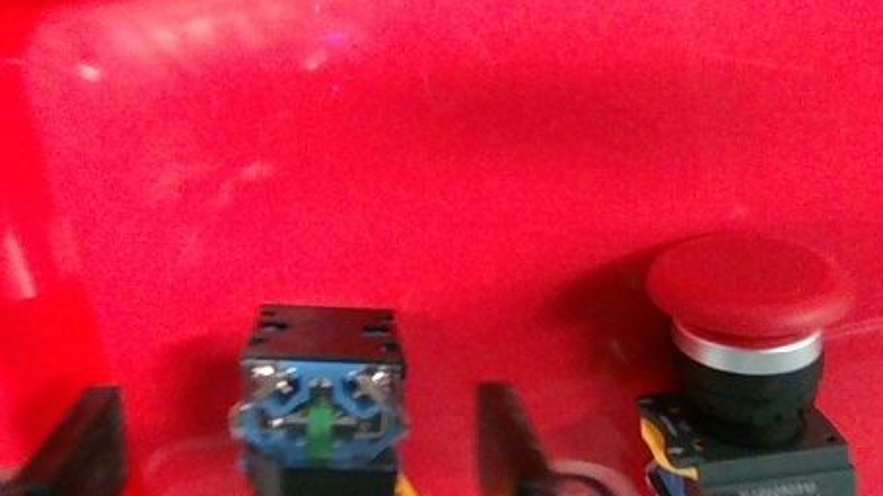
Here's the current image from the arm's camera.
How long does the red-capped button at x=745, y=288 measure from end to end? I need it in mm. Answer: About 43 millimetres.
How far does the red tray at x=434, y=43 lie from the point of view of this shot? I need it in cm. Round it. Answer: Roughly 17 centimetres from the viewpoint.
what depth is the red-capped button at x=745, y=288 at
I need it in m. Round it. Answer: I'd say 0.16 metres.
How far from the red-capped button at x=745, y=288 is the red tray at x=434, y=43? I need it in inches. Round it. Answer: My estimate is 3 inches.
